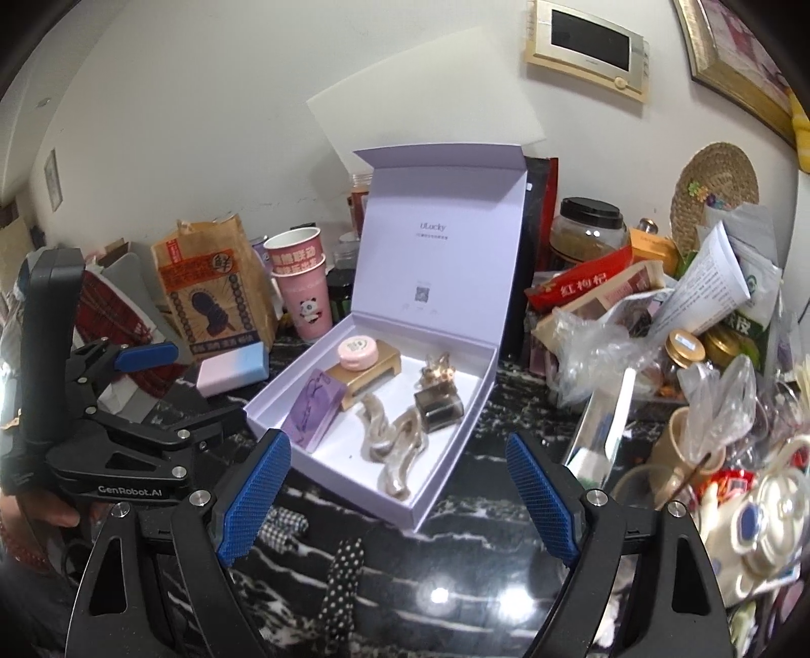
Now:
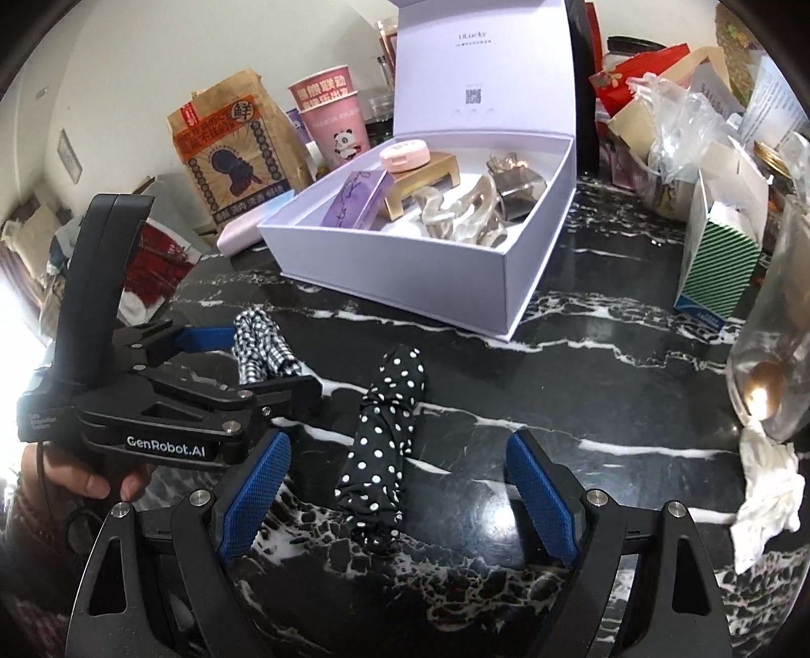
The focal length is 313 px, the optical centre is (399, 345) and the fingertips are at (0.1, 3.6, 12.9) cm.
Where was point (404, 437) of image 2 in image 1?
[353, 589]
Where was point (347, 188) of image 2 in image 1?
[311, 386]
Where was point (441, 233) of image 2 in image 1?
[378, 457]
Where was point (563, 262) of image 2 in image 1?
[464, 468]
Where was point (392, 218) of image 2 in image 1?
[344, 408]
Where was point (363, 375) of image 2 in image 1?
[325, 544]
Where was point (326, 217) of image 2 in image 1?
[294, 407]
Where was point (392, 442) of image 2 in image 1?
[347, 593]
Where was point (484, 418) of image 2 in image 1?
[397, 578]
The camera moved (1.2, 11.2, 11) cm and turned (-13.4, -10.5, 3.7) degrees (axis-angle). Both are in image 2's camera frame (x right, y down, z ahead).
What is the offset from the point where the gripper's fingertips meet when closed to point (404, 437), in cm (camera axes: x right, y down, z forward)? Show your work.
In image 1: (353, 589)
Lens distortion: too large to triangulate
Depth ≈ 13.6 cm
Right of the camera = (x − centre x) × depth ÷ focal length = (404 − 399) × 13.6 ÷ 313 = 0.2 cm
Down from the camera = (y − centre y) × depth ÷ focal length = (437 − 345) × 13.6 ÷ 313 = 4.0 cm
Offset = (right, down, depth) − fingertips = (0.2, 4.0, 13.6) − (0.1, 3.6, 12.9) = (0.1, 0.4, 0.7) cm
Between the fingers? maybe
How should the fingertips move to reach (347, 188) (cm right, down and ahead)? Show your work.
In image 1: (311, 386)
Lens distortion: too large to triangulate
Depth ≈ 26.0 cm
Right of the camera ≈ -4.8 cm
Down from the camera ≈ -14.5 cm
Offset = (right, down, depth) − fingertips = (-4.8, -14.5, 26.0) − (0.1, 3.6, 12.9) = (-4.9, -18.1, 13.1) cm
Between the fingers? no
